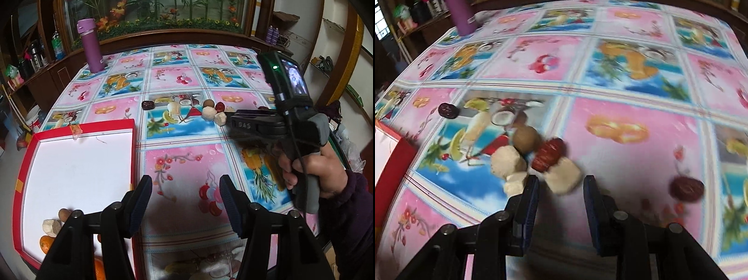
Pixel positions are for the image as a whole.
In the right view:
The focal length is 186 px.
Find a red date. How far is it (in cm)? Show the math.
Location: (549, 153)
Opposite edges: (531, 167), (564, 141)
Span in pixels = √((564 − 531)² + (167 − 141)²) = 42 px
Actual span ≈ 3.1 cm
Depth = focal length × actual span ÷ span in pixels = 186 × 3.1 ÷ 42 = 13.7 cm
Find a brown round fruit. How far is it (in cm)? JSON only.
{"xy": [527, 139], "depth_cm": 13.9}
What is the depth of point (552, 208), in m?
0.121
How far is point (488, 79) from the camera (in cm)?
22.9
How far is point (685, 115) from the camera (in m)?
0.152
